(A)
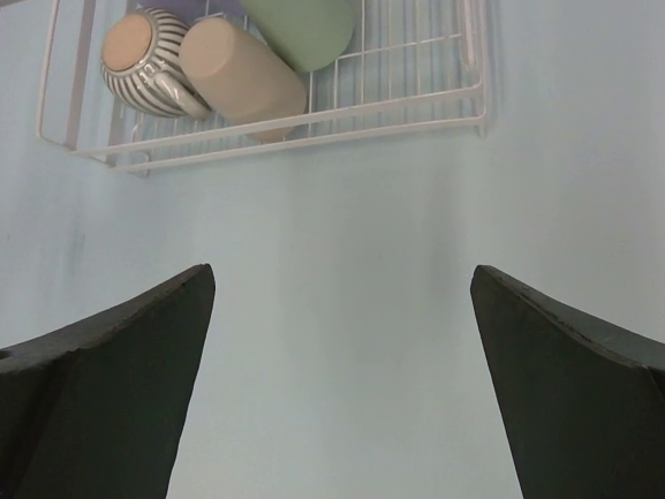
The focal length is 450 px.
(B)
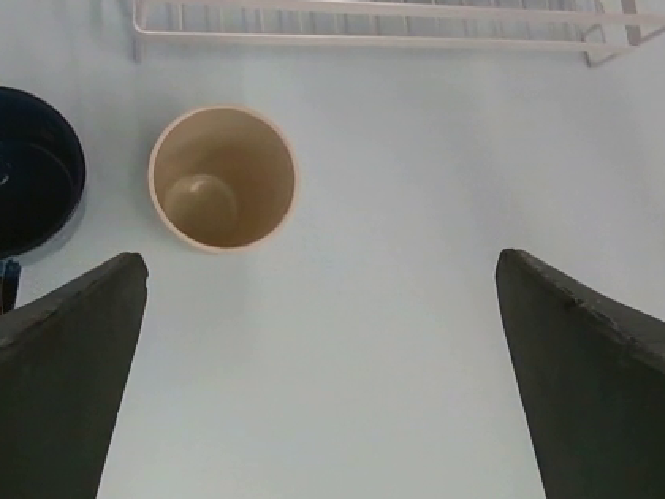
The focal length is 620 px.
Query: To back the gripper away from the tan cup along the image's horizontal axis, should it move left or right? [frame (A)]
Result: right
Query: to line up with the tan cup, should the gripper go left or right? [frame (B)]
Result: left
